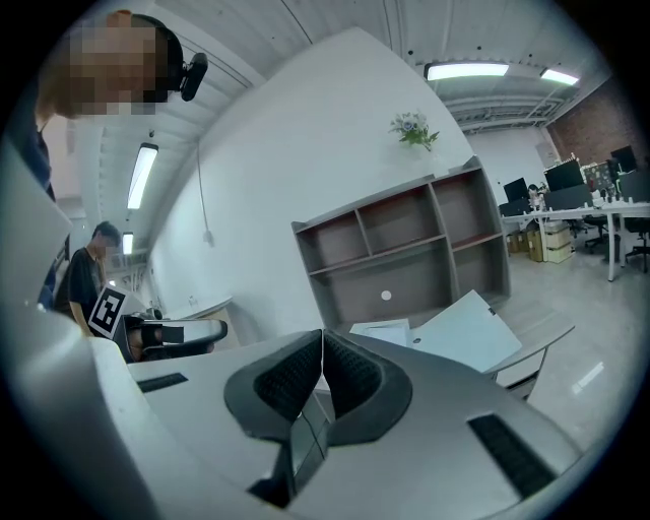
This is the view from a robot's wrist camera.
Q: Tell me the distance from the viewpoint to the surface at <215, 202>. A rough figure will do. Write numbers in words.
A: One hundred thirteen centimetres
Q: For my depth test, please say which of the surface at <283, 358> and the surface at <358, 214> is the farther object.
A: The surface at <358, 214>
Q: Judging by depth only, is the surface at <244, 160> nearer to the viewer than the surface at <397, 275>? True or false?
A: False
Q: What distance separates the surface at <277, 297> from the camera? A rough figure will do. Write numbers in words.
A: One hundred centimetres
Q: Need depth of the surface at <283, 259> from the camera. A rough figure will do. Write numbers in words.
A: Ninety-three centimetres
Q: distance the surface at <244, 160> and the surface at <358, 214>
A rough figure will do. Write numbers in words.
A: Ninety-eight centimetres
